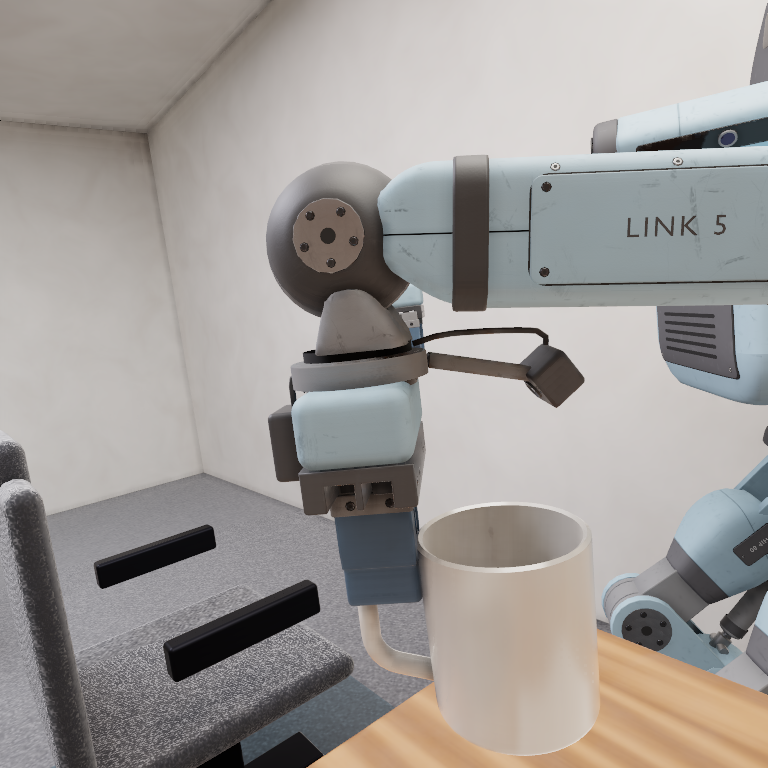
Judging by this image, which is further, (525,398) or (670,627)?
(525,398)

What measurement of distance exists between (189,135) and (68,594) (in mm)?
2875

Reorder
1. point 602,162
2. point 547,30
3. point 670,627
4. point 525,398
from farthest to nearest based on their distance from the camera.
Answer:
point 525,398
point 547,30
point 670,627
point 602,162

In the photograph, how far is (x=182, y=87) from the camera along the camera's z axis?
145.45 inches

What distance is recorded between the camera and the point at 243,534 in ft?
10.547

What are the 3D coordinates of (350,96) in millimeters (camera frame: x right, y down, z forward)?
(-145, -1241, 2489)

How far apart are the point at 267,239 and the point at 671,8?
1674mm

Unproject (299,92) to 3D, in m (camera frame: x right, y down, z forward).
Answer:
(-0.407, -1.403, 2.776)

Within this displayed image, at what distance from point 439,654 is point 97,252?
15.122 feet

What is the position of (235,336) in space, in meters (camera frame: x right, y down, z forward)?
(-0.983, -0.315, 3.819)

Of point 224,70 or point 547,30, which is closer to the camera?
point 547,30

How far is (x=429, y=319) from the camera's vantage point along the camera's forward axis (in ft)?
7.703

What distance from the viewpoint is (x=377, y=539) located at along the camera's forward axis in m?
0.288

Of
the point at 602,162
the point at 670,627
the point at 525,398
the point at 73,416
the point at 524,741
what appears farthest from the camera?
the point at 73,416

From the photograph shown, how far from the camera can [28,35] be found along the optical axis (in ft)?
9.428

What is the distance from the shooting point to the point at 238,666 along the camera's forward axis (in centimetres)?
115.8

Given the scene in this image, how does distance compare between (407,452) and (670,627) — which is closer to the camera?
(407,452)

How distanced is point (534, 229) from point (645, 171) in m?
0.049

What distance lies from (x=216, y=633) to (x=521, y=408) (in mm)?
1382

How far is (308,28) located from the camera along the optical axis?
2635mm

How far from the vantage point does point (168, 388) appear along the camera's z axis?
4.565 metres

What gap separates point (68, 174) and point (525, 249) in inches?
185.50

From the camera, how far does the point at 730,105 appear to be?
81.5 cm
